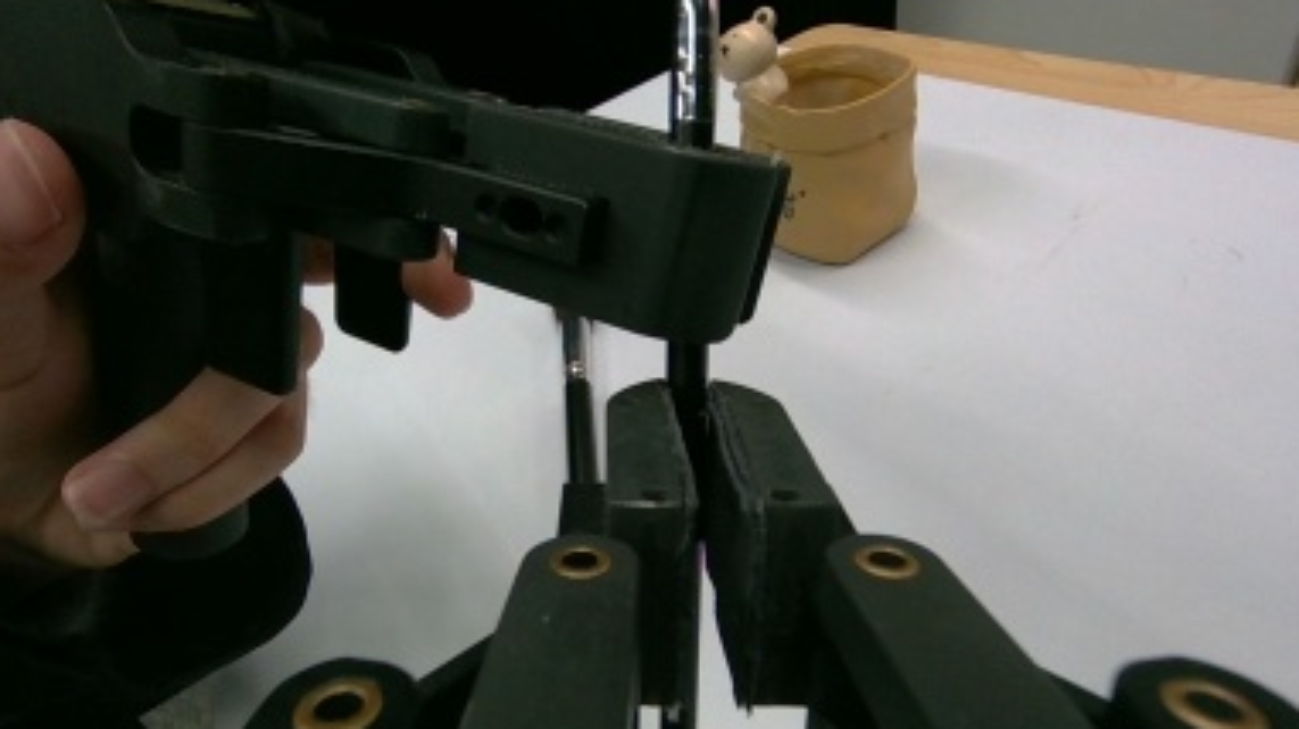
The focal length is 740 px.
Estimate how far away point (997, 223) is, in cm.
34.4
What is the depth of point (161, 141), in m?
0.11
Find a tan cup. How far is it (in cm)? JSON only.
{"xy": [837, 124], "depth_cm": 30.3}
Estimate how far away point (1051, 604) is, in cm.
20.9
